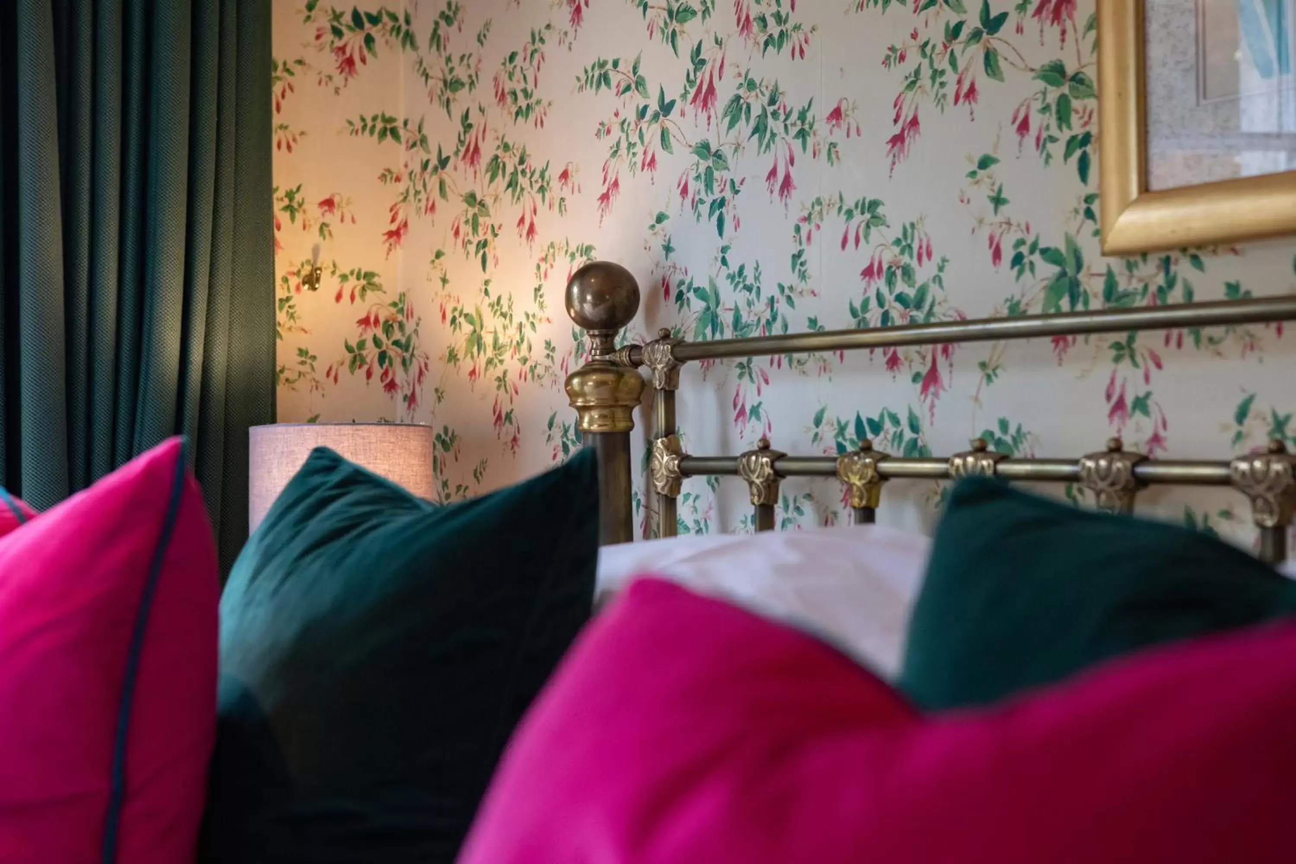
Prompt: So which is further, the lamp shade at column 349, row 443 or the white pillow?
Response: The lamp shade.

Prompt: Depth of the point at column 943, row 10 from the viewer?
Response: Approximately 2.27m.

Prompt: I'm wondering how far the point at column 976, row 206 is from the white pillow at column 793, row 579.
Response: Approximately 0.70m.

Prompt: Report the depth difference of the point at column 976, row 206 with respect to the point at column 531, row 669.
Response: Approximately 0.58m.

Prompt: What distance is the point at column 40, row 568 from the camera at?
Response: Approximately 1.70m.

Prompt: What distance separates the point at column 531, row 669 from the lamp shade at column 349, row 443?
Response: Approximately 1.19m.

